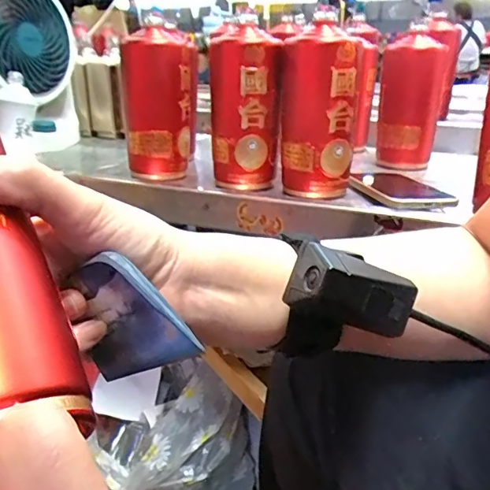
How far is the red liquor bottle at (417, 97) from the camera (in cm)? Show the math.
Edges: (420, 25), (401, 169)
Physical size ≈ 20.6 cm
Apparent size = √((420 - 401)² + (169 - 25)²) = 145 px
Focal length ≈ 490 px
Distance = focal length · physical size / apparent size = 490 · 20.6 / 145 = 69.6 cm
